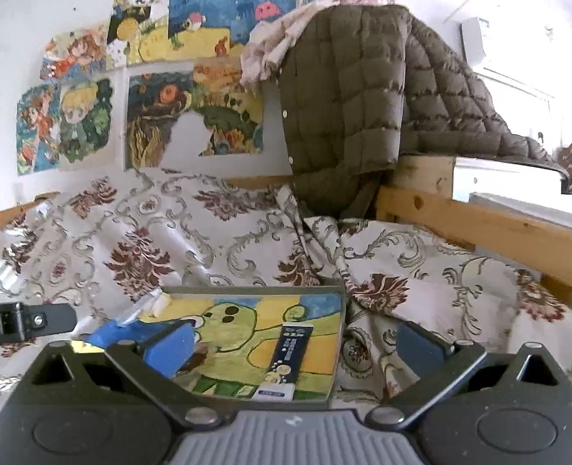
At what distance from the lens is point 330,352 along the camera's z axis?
38.3 centimetres

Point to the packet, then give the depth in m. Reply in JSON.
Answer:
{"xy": [289, 358], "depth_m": 0.368}

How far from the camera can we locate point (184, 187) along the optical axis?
81.4 centimetres

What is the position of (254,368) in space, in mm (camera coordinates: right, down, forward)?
(-40, 170, 371)

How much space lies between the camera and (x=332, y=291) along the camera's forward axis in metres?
0.497

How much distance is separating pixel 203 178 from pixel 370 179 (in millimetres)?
477

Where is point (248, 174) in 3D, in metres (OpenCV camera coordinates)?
(-0.143, -0.220, 1.182)

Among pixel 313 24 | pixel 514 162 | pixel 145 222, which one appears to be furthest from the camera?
pixel 313 24

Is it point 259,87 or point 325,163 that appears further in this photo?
point 259,87

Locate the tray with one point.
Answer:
(331,360)

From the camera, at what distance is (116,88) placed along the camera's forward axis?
3.343 feet

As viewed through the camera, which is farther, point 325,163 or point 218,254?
point 325,163

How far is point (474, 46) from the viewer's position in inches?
43.75

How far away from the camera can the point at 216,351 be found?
1.358 feet

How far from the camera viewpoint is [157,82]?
1047 mm

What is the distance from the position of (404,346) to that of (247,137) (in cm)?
113.5

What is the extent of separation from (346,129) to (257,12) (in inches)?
30.54

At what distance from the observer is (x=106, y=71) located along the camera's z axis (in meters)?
0.990

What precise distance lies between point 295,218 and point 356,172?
215mm
